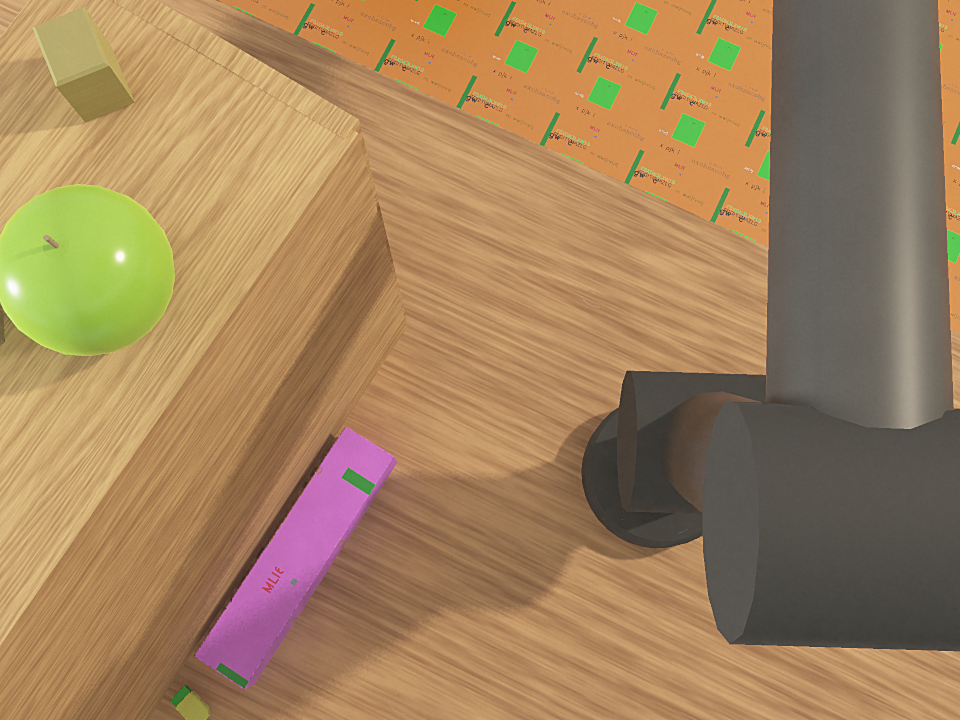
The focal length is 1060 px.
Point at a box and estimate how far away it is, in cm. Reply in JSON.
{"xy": [296, 559], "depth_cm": 81.2}
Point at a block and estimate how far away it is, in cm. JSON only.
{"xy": [83, 64], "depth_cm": 47.9}
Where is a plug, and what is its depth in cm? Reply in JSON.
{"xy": [190, 705], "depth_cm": 81.7}
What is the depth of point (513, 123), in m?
1.86
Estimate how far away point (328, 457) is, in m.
0.83
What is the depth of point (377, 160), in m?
0.93
